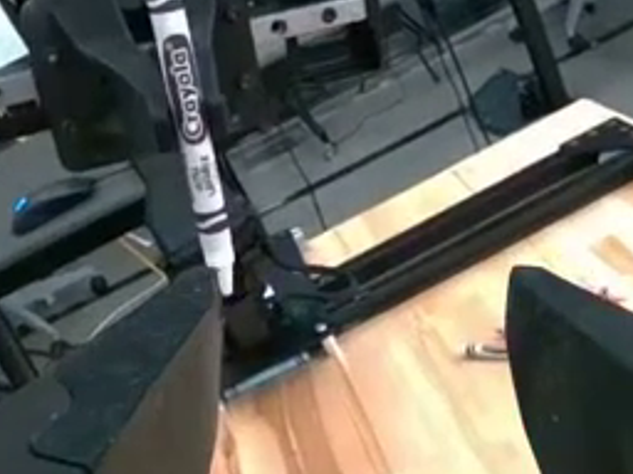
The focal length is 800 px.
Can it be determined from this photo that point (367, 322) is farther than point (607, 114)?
No

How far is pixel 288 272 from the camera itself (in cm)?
71.5

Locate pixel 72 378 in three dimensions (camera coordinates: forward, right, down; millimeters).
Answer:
(72, -22, 12)

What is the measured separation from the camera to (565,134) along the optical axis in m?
0.787

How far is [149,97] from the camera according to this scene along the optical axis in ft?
0.748

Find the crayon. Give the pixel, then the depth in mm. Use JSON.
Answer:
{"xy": [181, 90], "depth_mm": 217}

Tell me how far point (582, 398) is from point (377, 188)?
2775 millimetres

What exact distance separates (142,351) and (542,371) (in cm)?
4.7

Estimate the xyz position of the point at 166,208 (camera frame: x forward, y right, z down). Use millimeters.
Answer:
(617, -115, -23)

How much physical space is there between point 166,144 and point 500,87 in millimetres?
2950

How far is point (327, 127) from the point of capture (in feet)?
11.749

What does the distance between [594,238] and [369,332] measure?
19.7 centimetres

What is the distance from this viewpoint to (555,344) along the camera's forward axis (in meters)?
0.092

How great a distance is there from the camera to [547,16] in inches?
131.75

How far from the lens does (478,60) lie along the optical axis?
341.4 cm

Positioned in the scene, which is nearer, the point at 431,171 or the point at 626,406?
the point at 626,406

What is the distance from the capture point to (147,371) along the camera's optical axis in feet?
0.241

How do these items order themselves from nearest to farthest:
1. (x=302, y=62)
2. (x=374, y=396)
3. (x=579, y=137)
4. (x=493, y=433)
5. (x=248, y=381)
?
1. (x=302, y=62)
2. (x=493, y=433)
3. (x=374, y=396)
4. (x=248, y=381)
5. (x=579, y=137)
